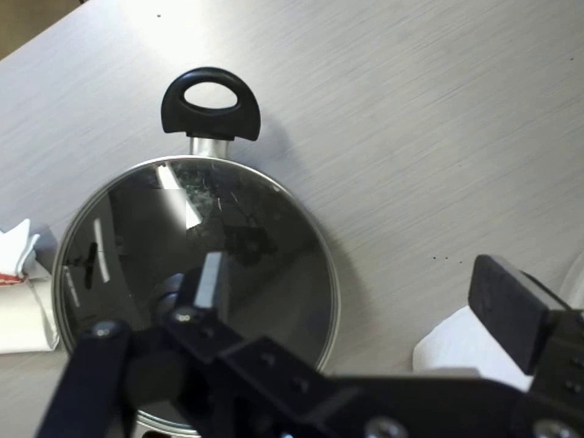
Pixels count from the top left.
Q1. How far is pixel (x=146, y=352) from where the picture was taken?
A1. Depth: 10.7 cm.

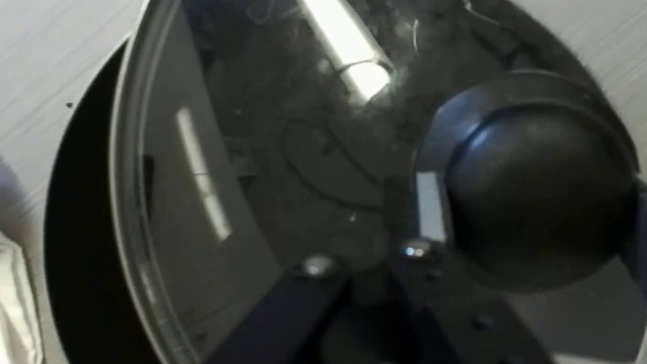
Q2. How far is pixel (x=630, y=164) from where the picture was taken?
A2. Depth: 15.0 cm.

